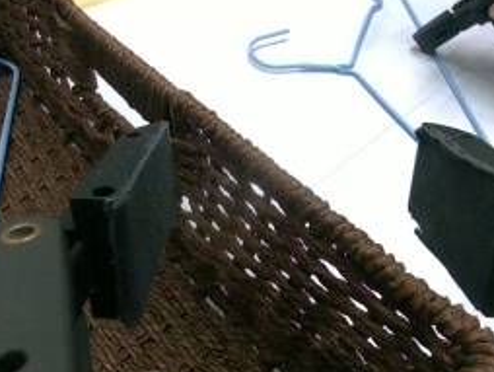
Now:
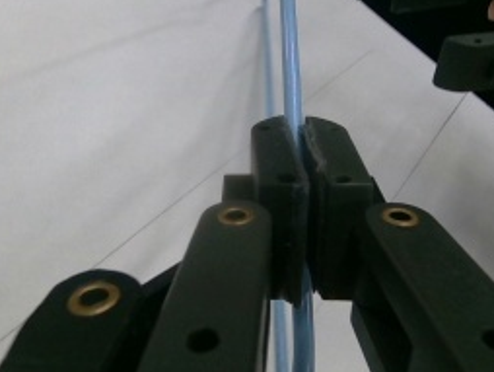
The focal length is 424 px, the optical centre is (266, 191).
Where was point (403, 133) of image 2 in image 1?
out of view
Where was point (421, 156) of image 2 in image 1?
out of view
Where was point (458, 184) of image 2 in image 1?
out of view
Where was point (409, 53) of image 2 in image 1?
out of view
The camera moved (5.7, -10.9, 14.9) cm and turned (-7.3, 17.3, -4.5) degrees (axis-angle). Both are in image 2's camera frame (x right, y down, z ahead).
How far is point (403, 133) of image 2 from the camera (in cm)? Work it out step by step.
In image 1: out of view, so can't triangulate
Depth by eye ≈ 33.8 cm
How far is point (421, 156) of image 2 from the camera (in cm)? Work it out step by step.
In image 1: out of view, so can't triangulate
Depth by eye ≈ 33.1 cm
